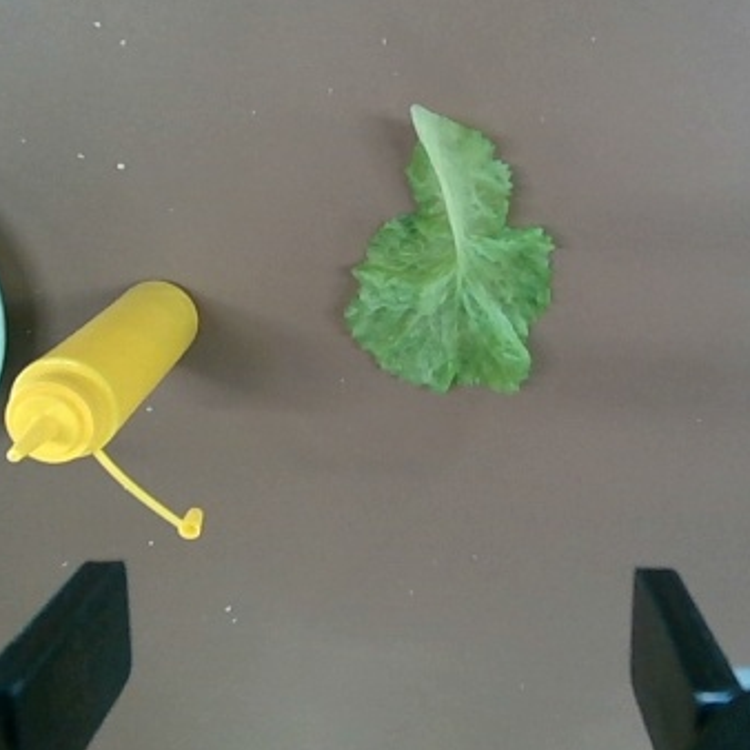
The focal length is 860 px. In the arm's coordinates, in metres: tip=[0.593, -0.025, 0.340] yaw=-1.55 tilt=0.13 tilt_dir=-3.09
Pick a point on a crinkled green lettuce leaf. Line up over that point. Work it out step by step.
Crinkled green lettuce leaf: pixel (453, 271)
Spot straight below the gripper: (417, 239)
Gap right in the picture ≈ 0.020 m
Gap up in the picture ≈ -0.016 m
Picture right, in the arm's axes = (cos(yaw), sin(yaw)) = (cos(-1.55), sin(-1.55)) = (0.021, -1.000)
Picture up, in the arm's axes = (-sin(yaw), cos(yaw)) = (1.000, 0.021)
Move = gap right × picture right + gap up × picture up = 0.020 × (0.021, -1.000) + (-0.016) × (1.000, 0.021) = (-0.016, -0.020) m
Goal = tip + move = (0.593, -0.025) + (-0.016, -0.020) = (0.577, -0.045) m
Distance to move = √((-0.016)² + (-0.020)²) = 0.026 m
Lined up before the move (within 0.02 m)? 0.026 ≥ 0.02, so no
